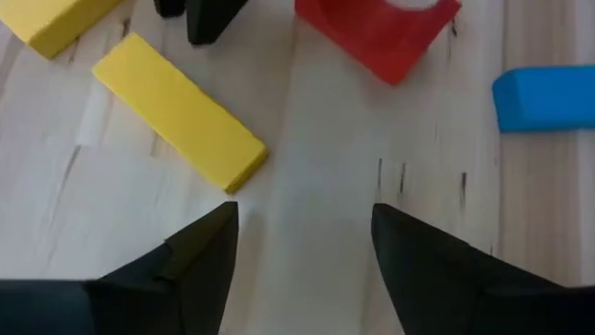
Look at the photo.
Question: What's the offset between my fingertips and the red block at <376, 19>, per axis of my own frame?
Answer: right by 1.3 in, then up by 2.5 in, then forward by 2.3 in

